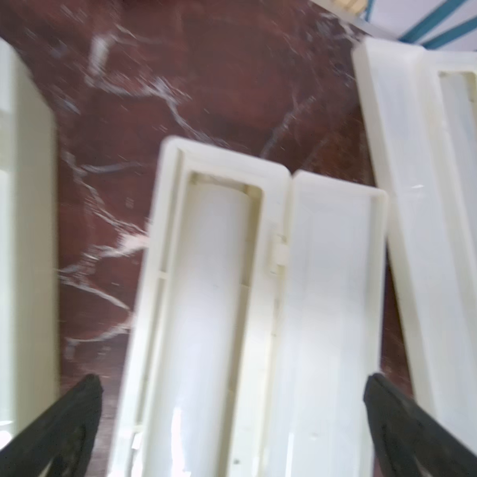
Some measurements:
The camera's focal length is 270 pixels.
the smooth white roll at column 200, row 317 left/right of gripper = left
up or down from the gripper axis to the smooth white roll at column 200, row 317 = down
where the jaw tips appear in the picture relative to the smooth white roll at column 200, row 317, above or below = below
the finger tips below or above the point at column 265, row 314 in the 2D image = below
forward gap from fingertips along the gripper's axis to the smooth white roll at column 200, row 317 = 7 cm
